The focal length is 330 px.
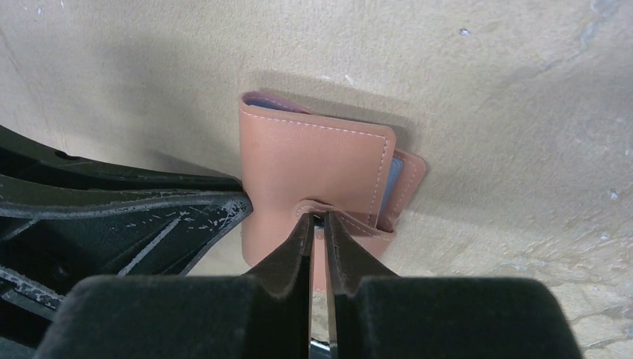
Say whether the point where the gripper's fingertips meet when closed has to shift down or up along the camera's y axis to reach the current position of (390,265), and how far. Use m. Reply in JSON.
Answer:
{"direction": "down", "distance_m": 0.026}

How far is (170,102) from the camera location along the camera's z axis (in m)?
0.151

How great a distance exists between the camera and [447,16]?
0.311 ft

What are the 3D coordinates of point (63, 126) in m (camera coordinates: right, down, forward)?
(-0.154, -0.035, 0.190)

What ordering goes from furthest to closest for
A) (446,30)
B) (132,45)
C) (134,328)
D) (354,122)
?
(132,45)
(354,122)
(446,30)
(134,328)

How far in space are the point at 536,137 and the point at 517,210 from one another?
0.031 meters

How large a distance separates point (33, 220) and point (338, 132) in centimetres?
10.4

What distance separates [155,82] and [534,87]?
15.1 centimetres

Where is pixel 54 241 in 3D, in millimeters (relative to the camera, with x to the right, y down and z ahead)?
(-93, 19, 111)

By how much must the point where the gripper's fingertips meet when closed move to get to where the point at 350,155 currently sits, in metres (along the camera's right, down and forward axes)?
(0.012, -0.026, -0.026)

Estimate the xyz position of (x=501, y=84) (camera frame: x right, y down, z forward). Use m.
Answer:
(0.056, -0.031, 0.100)

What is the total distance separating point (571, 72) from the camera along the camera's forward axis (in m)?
0.092

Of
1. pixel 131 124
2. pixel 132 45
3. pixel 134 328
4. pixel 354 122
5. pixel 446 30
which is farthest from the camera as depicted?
pixel 131 124

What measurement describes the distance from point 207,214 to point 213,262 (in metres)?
0.093

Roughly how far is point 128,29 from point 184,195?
0.074 metres

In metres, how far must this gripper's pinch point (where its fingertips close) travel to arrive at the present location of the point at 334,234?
0.039

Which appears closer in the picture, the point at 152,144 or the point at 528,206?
the point at 528,206

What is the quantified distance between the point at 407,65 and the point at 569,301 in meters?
0.125

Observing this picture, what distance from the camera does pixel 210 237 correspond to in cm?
15.3

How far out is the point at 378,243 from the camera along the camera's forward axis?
0.147 meters

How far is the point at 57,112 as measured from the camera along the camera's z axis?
18.5 cm

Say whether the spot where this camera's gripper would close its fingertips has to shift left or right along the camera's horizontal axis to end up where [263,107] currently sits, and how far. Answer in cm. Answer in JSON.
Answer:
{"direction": "left", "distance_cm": 2.2}

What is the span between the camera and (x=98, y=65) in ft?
0.503

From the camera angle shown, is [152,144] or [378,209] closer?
[378,209]

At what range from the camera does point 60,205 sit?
0.110 meters

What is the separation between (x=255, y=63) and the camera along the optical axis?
0.410ft

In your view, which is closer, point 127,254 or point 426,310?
point 426,310
